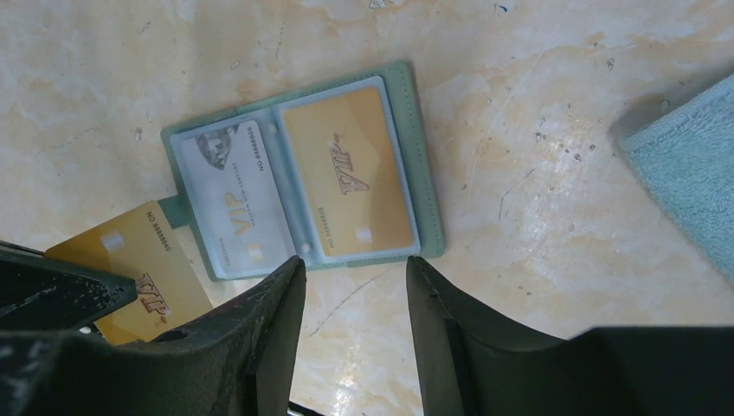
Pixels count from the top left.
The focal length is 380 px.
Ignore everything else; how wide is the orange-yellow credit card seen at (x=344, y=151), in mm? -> 56 mm, roughly.
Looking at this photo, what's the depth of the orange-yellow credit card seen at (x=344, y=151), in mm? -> Roughly 202 mm.
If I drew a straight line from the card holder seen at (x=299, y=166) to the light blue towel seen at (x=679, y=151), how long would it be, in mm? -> roughly 174 mm
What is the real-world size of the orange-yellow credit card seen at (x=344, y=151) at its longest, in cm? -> It measures roughly 8.9 cm.
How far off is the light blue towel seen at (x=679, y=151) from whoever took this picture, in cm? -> It's 14.7 cm away.
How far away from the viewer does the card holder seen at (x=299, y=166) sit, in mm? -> Looks like 209 mm.
